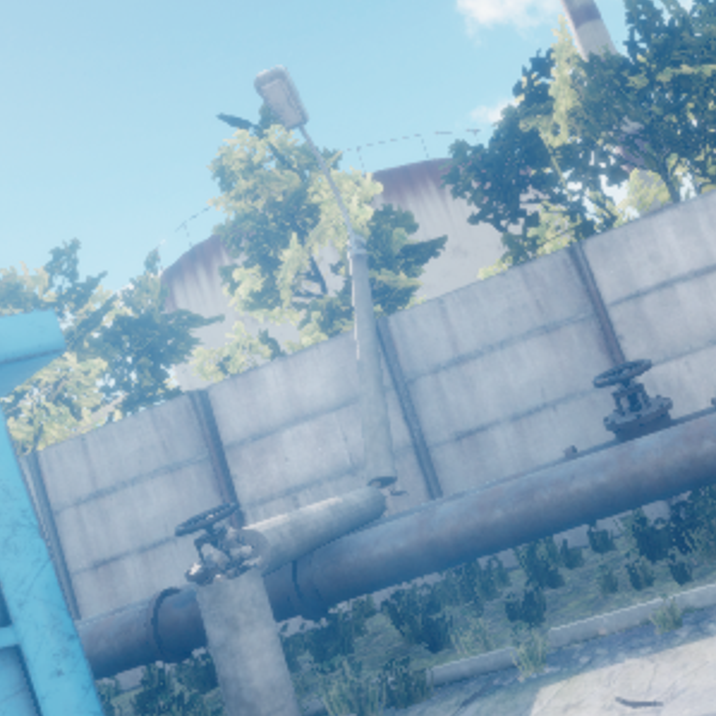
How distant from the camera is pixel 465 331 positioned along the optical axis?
10.3 meters

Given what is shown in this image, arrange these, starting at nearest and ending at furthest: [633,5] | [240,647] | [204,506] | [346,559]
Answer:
[240,647], [346,559], [204,506], [633,5]

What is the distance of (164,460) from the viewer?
11825mm

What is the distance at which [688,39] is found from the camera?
11788 mm

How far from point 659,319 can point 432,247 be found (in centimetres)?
723

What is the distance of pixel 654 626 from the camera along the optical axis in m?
5.84

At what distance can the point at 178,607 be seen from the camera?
8360 mm

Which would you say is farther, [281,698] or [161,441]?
[161,441]

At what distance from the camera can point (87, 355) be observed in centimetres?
1736

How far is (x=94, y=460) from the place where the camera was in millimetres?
12227

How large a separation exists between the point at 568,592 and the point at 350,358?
450cm

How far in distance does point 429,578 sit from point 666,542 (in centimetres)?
370

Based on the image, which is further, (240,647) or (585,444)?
(585,444)

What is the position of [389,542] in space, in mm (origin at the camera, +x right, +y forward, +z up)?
(348, 7522, -1730)

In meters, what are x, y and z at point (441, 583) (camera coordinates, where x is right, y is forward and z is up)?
(1.08, 9.49, -2.69)

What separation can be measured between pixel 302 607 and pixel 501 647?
1986 millimetres

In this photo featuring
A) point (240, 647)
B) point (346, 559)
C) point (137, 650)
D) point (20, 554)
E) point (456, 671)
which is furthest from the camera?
point (137, 650)

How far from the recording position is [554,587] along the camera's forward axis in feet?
27.0

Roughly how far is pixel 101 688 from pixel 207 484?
3.28m

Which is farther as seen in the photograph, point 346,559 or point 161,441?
point 161,441

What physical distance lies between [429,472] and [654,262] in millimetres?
4085

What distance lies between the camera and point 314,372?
11.1 meters

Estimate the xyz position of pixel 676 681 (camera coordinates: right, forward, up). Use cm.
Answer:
(195, 460, -195)
